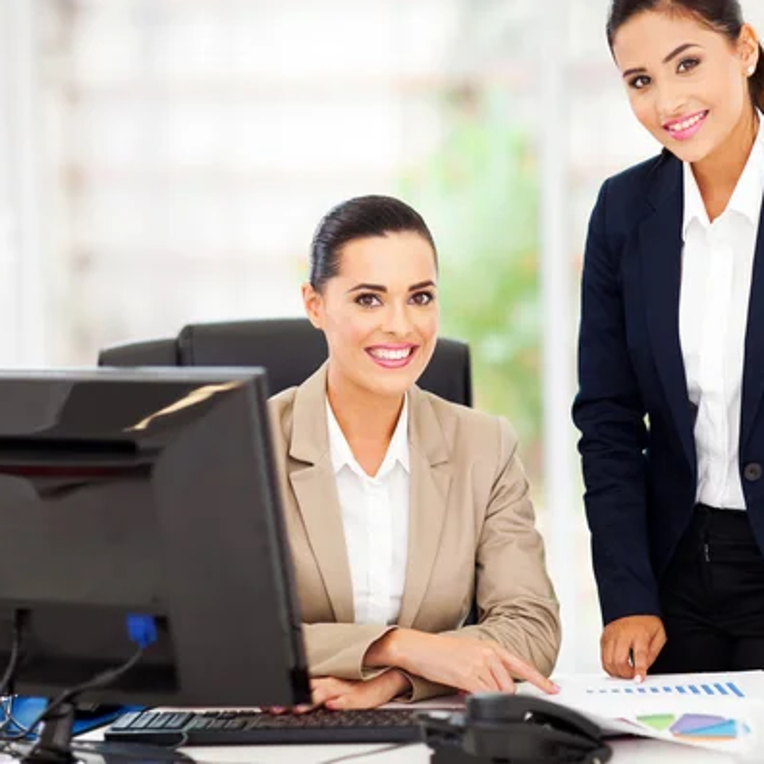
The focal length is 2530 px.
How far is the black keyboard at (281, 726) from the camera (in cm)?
265.5
